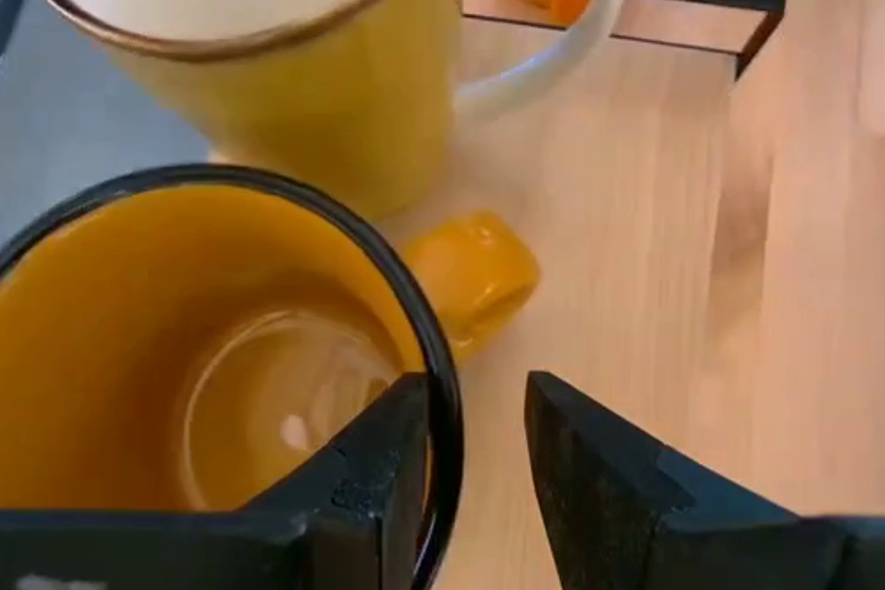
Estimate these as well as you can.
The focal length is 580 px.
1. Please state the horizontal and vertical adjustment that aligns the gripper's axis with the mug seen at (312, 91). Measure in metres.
Left by 0.035 metres, then up by 0.054 metres.
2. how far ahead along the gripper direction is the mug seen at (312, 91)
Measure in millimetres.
41 millimetres.
